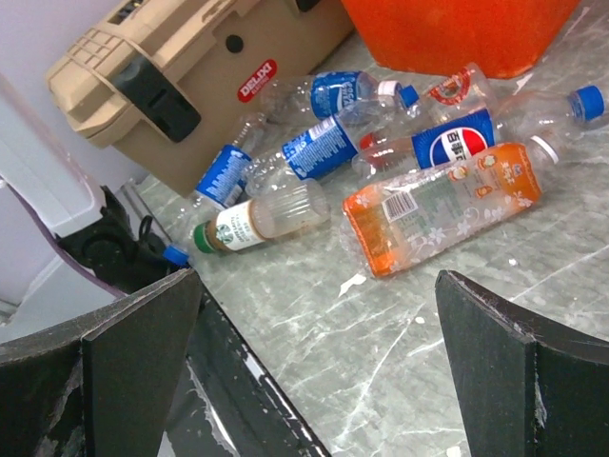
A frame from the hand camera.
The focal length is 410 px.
Width of the bottle @ (291, 208) please.
Answer:
4.9 centimeters
